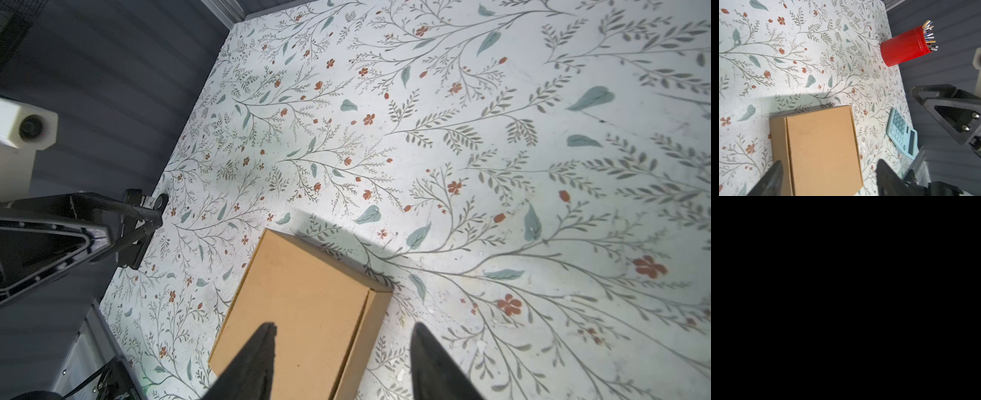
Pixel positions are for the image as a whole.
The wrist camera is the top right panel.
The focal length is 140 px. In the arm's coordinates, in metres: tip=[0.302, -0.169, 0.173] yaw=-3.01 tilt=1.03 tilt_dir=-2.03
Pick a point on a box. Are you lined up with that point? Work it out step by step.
Box: at (821, 153)
Going straight down, the gripper lands at: (752, 153)
Offset right in the image ~ 0.086 m
Offset up in the image ~ -0.002 m
Image right, in the arm's axes = (cos(yaw), sin(yaw)) = (cos(-3.01), sin(-3.01)) = (-0.991, -0.131)
Image up, in the arm's axes = (-sin(yaw), cos(yaw)) = (0.131, -0.991)
Move = offset right * image right + offset up * image up = 0.086 * (-0.991, -0.131) + (-0.002) * (0.131, -0.991) = (-0.085, -0.009) m
Target = tip + move = (0.302, -0.169) + (-0.085, -0.009) = (0.217, -0.178) m
Length of the move = sqrt((-0.085)**2 + (-0.009)**2) = 0.085 m
Lined up (within 0.02 m)? 0.085 >= 0.02, so no
